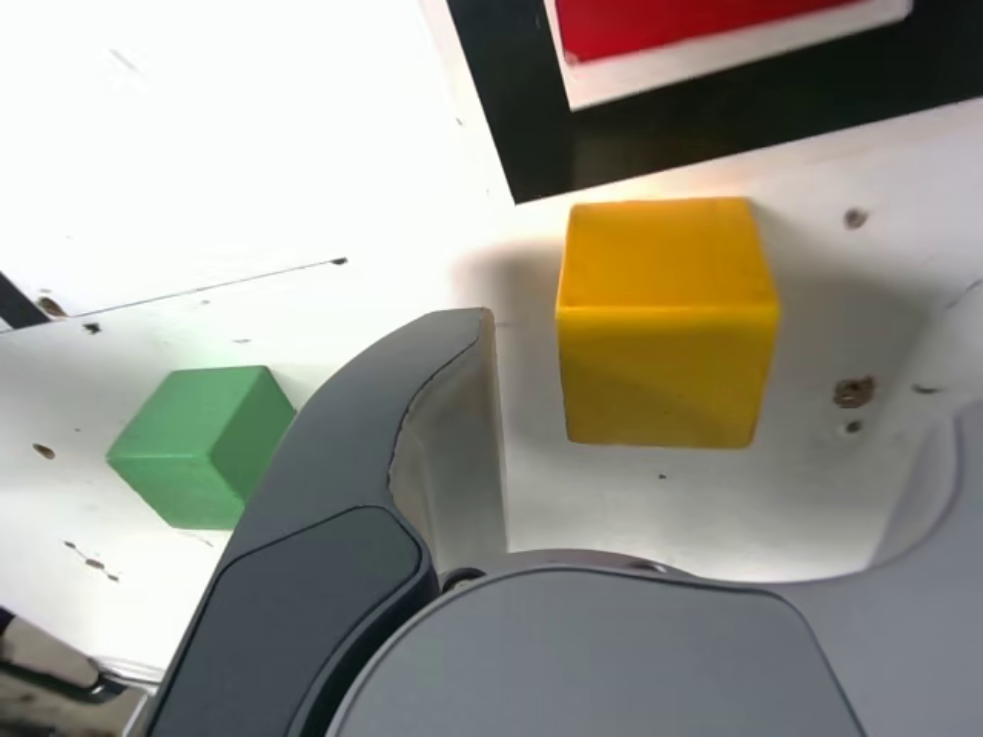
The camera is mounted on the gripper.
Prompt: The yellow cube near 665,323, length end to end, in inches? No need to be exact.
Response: 2 in

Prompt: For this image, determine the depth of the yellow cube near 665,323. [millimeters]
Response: 108 mm

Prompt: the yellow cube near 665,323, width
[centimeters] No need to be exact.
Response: 4 cm

